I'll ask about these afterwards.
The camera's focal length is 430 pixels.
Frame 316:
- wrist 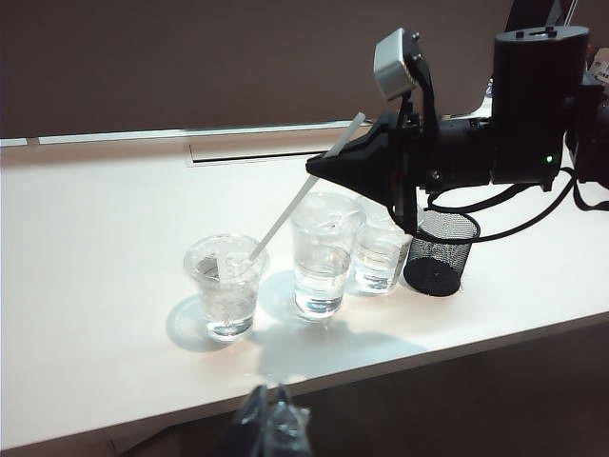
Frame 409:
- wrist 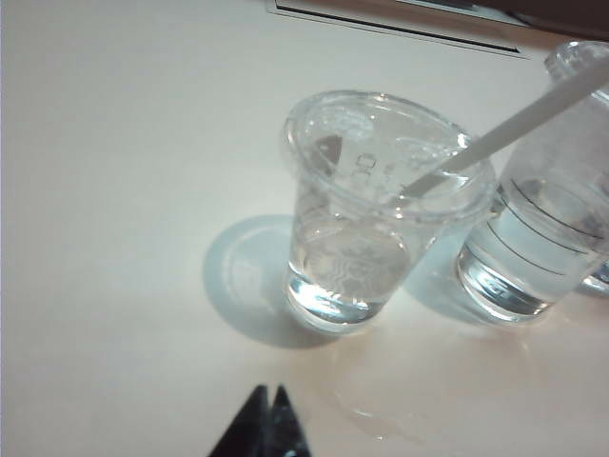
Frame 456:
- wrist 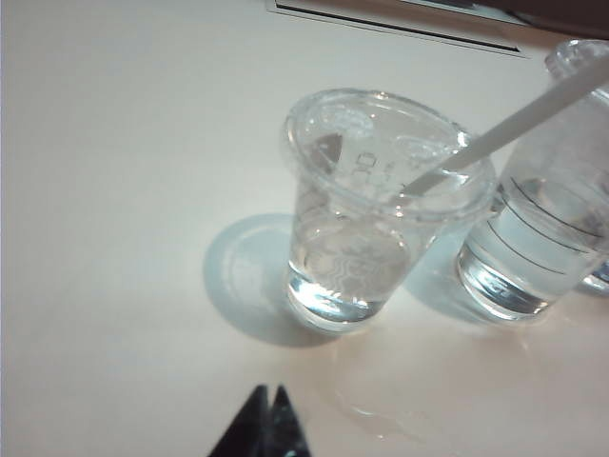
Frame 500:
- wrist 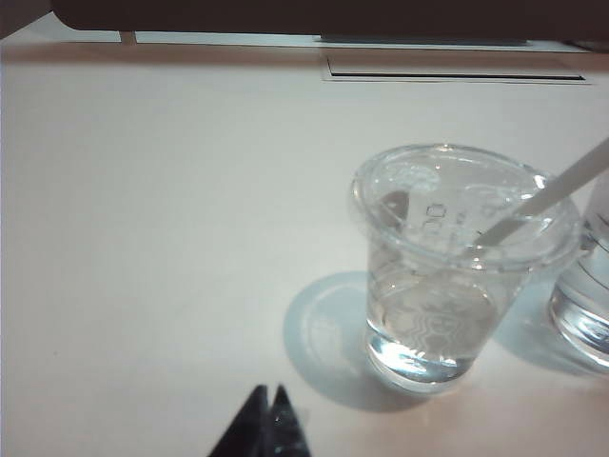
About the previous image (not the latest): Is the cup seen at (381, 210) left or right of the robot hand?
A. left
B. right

B

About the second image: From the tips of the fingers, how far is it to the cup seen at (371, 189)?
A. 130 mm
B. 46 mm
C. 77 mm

A

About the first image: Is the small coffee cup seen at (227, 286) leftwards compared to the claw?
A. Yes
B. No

A

